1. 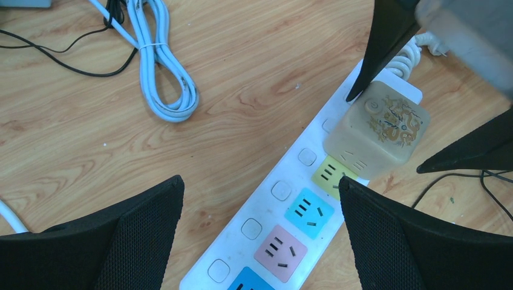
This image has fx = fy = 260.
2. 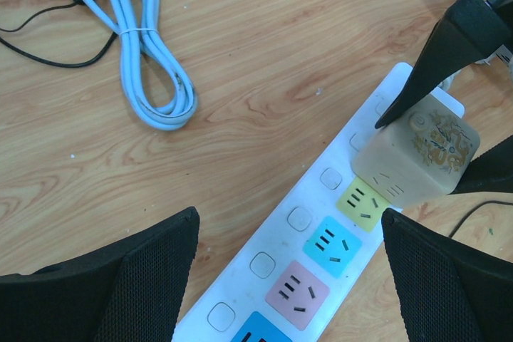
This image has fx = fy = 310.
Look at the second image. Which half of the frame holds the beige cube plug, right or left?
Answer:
right
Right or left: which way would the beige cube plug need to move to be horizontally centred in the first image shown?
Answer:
left
